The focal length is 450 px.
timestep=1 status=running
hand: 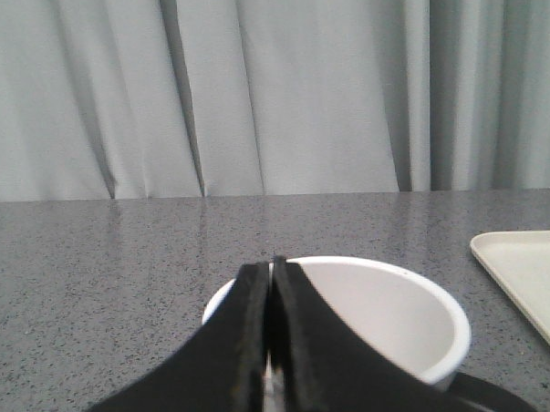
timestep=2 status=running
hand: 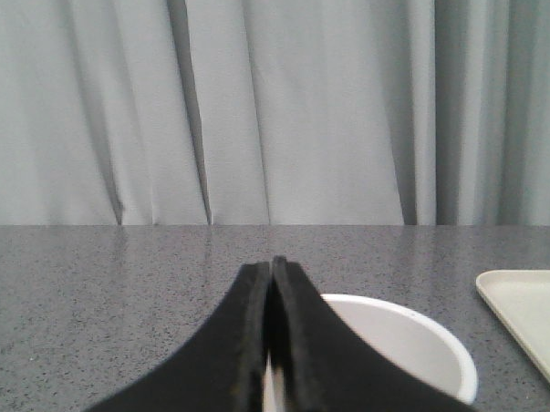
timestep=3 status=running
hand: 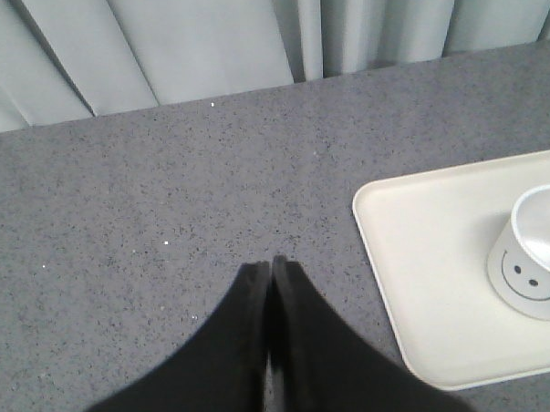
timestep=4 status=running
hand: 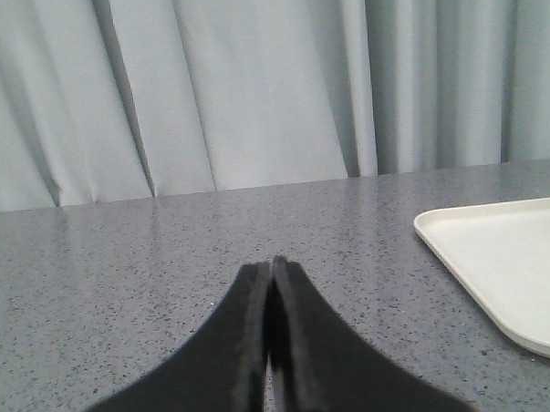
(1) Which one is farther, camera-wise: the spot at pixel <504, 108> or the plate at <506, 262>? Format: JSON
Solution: {"estimate": "spot at pixel <504, 108>"}
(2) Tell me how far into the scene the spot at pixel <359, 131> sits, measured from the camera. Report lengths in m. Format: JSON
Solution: {"estimate_m": 0.632}
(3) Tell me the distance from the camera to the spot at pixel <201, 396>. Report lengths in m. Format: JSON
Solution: {"estimate_m": 0.063}
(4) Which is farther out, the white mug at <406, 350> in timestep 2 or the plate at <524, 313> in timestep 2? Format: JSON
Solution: {"estimate": "plate"}
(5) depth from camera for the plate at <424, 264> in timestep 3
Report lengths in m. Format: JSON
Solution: {"estimate_m": 0.447}
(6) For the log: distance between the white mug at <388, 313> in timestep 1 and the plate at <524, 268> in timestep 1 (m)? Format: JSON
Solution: {"estimate_m": 0.238}
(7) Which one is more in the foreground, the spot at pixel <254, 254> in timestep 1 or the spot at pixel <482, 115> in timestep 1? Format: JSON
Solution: {"estimate": "spot at pixel <254, 254> in timestep 1"}
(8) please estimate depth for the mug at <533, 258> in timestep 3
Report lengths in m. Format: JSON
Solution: {"estimate_m": 0.348}
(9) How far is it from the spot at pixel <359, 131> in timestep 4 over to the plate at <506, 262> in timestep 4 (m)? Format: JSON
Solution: {"estimate_m": 0.322}
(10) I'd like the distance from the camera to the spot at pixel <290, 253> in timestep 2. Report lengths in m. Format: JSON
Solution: {"estimate_m": 0.531}
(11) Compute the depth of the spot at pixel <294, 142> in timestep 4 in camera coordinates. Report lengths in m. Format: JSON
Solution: {"estimate_m": 0.624}
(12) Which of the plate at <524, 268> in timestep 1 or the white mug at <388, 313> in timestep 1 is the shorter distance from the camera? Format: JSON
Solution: {"estimate": "white mug"}
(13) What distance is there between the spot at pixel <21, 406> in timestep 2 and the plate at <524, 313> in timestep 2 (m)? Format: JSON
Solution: {"estimate_m": 0.372}
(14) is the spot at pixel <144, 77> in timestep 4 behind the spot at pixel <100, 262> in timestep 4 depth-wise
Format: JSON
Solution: {"estimate": true}
